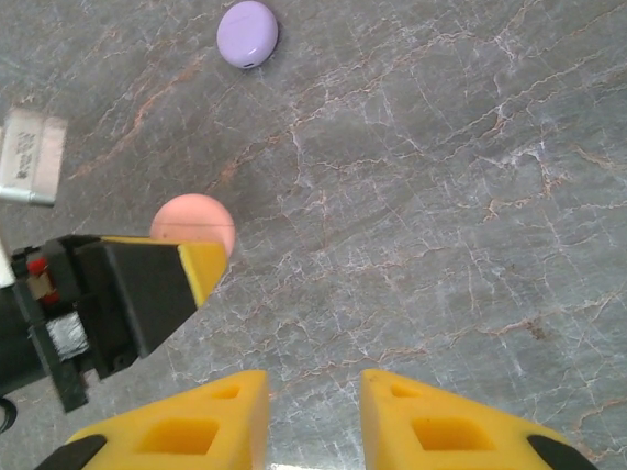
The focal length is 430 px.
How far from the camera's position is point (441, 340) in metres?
0.259

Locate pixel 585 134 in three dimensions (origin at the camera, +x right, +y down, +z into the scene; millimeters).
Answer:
(151, -56, 235)

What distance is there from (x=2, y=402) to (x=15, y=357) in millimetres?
34

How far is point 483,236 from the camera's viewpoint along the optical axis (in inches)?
9.98

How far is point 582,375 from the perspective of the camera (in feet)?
0.748

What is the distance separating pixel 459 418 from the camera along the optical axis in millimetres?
70

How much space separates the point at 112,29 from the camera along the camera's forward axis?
40.3 cm

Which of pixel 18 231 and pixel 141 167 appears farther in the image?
pixel 18 231

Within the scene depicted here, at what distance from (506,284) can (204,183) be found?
0.756 feet

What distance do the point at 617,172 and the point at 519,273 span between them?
7.4 centimetres

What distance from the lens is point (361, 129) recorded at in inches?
11.42

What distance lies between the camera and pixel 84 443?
62 mm

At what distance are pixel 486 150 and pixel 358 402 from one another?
0.176 metres

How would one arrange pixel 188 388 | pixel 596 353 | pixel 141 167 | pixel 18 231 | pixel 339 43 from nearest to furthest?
pixel 596 353 → pixel 339 43 → pixel 188 388 → pixel 141 167 → pixel 18 231

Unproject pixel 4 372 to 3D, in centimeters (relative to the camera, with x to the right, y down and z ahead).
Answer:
(-13.6, 6.1, 18.8)

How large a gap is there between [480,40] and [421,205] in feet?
0.358

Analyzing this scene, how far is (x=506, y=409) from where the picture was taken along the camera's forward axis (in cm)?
24.2

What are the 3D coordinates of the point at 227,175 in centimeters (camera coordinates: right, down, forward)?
(-6.7, -4.7, 33.3)

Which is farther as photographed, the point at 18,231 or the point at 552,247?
the point at 18,231

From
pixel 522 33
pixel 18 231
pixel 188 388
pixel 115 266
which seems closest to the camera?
pixel 115 266

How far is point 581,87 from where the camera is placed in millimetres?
238

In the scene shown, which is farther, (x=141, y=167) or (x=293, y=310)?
(x=141, y=167)

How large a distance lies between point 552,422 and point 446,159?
0.159 meters
